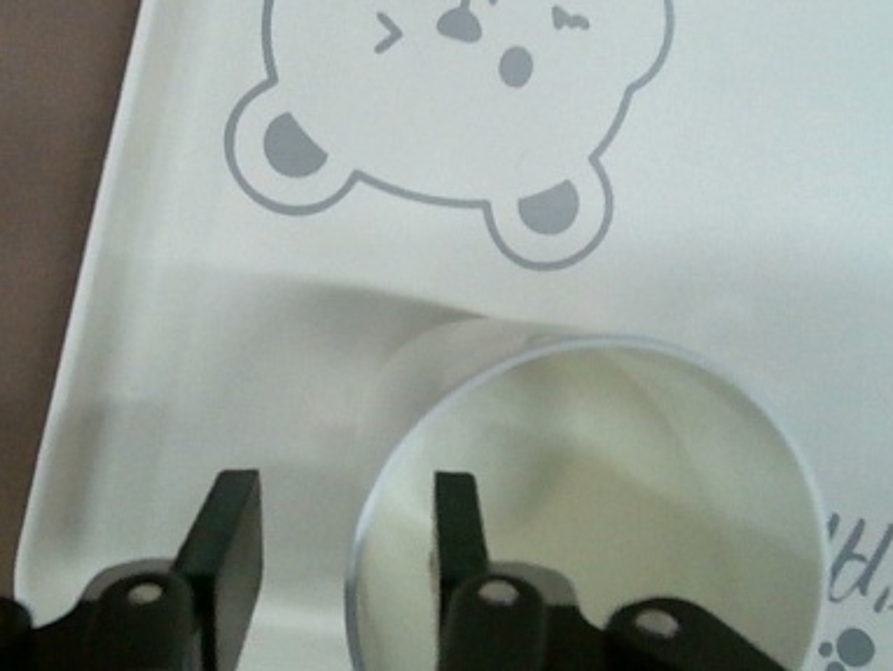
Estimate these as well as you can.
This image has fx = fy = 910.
How big is the gap between the gripper tips and the tray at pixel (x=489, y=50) (centimeters)?

about 11.7 cm

Is the white cup less than 4 cm from where the fingers end?

no

